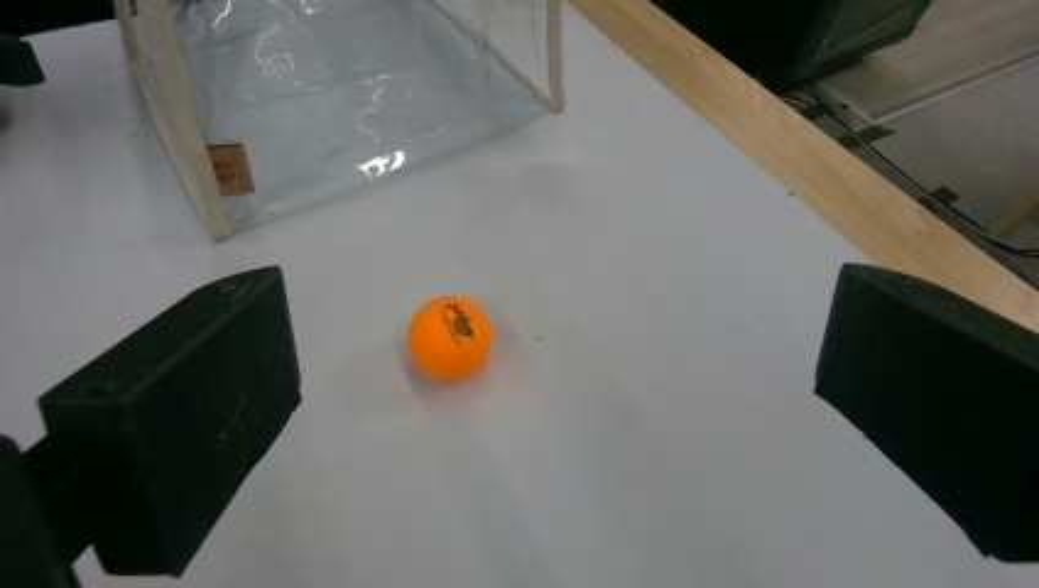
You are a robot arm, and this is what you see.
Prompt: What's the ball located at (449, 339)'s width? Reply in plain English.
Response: The breadth of the ball located at (449, 339) is about 0.038 meters.

